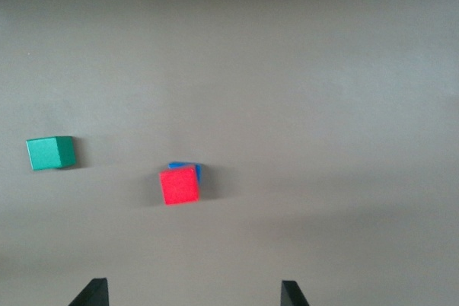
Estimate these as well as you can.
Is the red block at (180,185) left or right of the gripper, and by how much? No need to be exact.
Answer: 4 centimeters to the left to line up with the red block at (180,185).
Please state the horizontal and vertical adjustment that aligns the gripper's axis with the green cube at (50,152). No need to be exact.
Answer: In the gripper's own frame, pointing the fingers straight at the green cube at (50,152) calls for a shift of 25 centimeters to the left and 7 centimeters up.
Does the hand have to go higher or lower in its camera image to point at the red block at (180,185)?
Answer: Up, toward the red block at (180,185).
